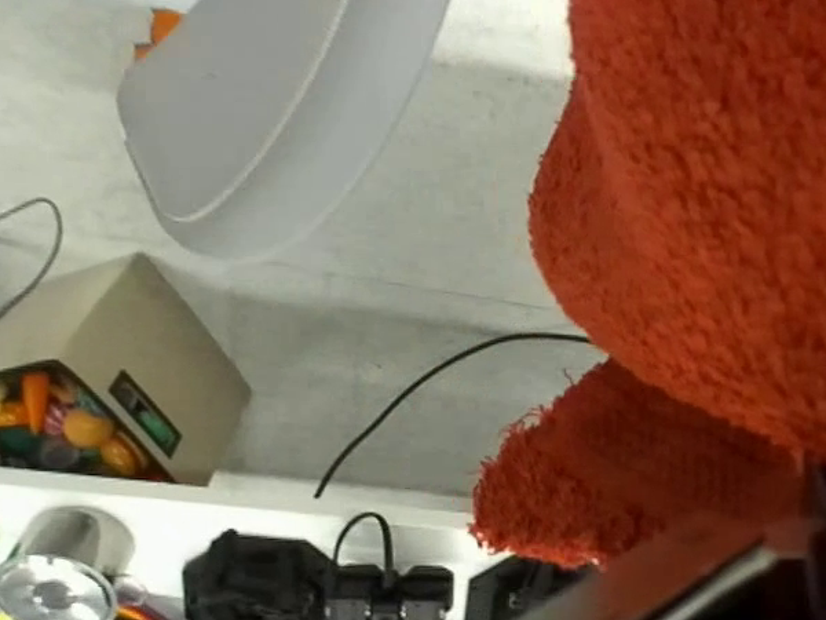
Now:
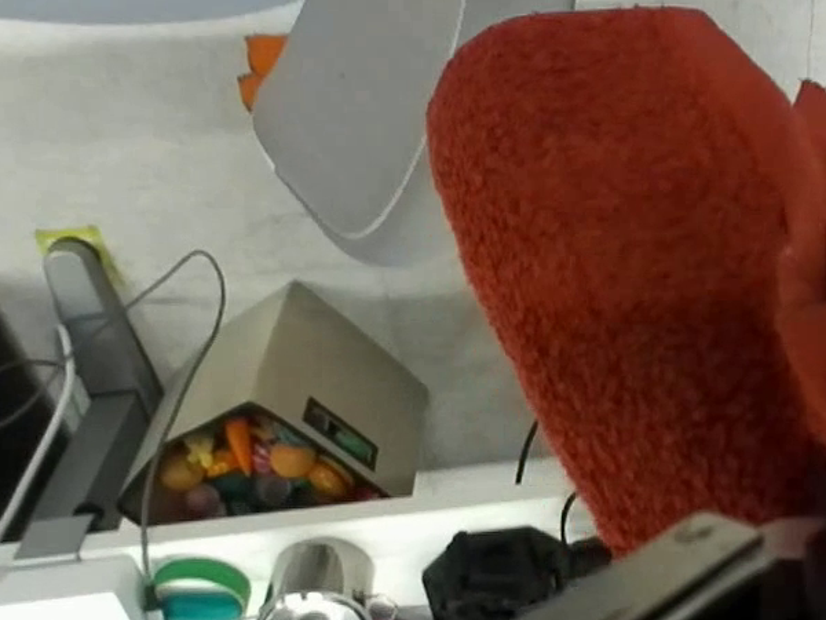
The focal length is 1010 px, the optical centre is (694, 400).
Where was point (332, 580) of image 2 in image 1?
[85, 552]
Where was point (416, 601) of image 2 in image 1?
[169, 590]
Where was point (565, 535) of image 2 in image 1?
[337, 556]
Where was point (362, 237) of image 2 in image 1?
[188, 222]
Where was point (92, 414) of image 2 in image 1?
out of view
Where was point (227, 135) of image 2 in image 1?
[107, 95]
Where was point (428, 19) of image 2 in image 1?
[295, 46]
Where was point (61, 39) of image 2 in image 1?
out of view
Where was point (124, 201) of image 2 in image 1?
out of view
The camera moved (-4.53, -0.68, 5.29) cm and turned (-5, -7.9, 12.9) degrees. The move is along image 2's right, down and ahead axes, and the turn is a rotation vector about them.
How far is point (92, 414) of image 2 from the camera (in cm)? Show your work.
In image 1: out of view, so can't triangulate
Estimated depth ≈ 143.0 cm
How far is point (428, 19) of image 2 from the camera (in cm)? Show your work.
In image 1: (295, 46)
Lens distortion: small
With the camera's turn undone = (295, 46) rotated by (5, 7.9, -12.9) degrees = (362, 47)
Shift in x = 362 − 428 = -66 px
Pixels from centre = 362 − 694 = -332 px
Depth = (focal length × move right − pixels from centre × move ahead) / shift = (1010 × (-4.53) − (-332) × 5.29) / (-66) = (-4575.3 − (-1756.28)) / (-66) = -2819.02 / (-66) = 42.7 cm
